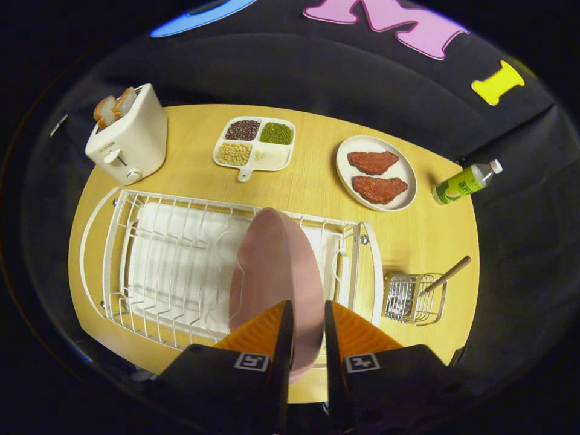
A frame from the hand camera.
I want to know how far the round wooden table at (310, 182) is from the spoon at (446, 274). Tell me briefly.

It's about 30.8cm.

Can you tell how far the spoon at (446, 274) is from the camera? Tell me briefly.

Roughly 22.5cm.

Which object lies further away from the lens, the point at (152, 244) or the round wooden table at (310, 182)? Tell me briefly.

The round wooden table at (310, 182).

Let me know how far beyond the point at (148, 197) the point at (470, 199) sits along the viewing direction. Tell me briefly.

Looks like 15.3cm.

